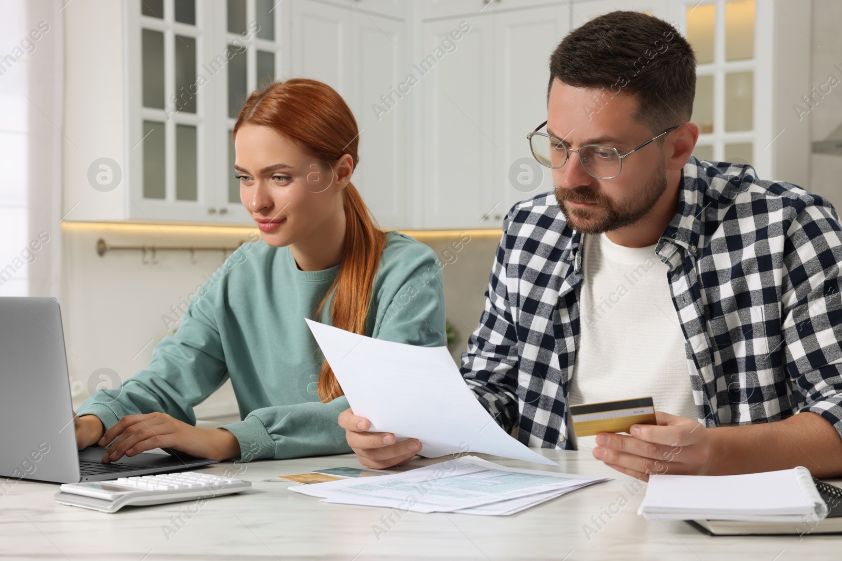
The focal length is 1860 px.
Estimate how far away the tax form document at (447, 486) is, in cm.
185.2
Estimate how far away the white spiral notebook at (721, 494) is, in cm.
171.7
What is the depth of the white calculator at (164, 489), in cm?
181.0
